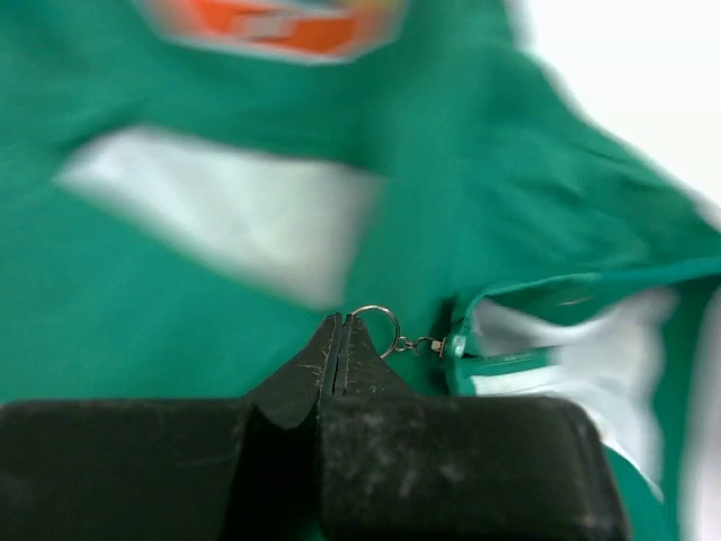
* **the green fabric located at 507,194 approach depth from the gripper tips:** 0.097m.
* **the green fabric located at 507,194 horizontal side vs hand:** Right.
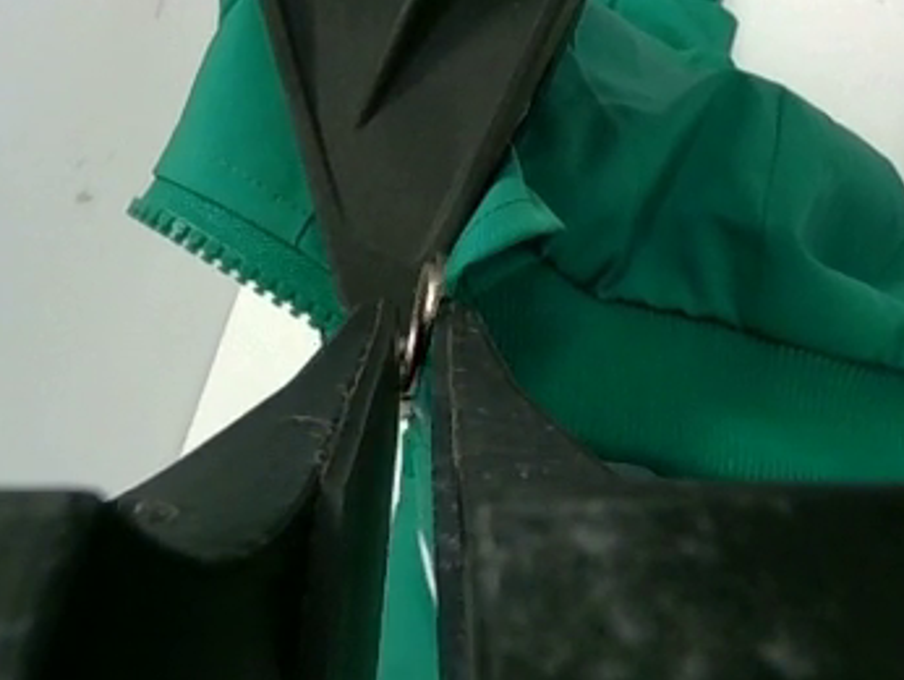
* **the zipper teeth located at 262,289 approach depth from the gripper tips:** 0.017m.
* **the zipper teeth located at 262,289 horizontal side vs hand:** Left.
